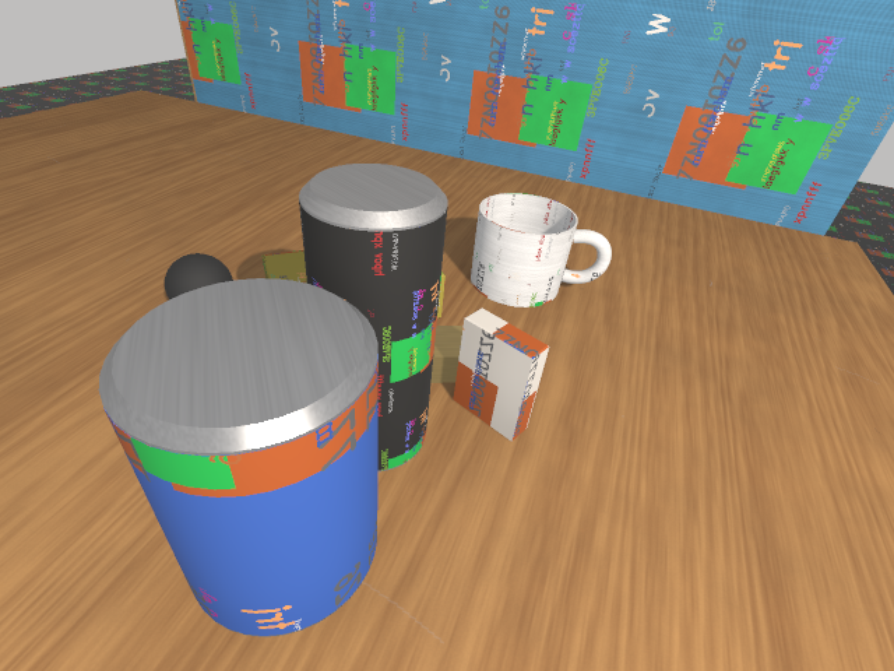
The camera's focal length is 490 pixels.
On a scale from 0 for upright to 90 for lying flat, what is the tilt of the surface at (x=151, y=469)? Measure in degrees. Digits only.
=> 0
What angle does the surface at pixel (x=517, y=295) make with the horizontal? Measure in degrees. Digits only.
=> 89
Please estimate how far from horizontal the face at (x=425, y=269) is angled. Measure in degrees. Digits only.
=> 90
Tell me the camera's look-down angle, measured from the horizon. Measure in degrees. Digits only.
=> 38
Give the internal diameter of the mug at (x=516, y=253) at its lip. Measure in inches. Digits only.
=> 2.7
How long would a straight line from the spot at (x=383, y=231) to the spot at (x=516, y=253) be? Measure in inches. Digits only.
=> 7.6
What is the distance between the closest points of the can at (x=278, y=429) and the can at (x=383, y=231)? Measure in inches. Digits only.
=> 0.2
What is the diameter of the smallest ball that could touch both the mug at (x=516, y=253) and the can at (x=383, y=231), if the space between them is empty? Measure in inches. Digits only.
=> 5.0
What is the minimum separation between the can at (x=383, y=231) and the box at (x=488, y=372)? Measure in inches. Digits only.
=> 0.9
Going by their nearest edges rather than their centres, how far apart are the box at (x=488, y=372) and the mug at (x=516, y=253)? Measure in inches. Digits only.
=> 3.8
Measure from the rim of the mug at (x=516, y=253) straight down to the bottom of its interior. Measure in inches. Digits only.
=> 2.0
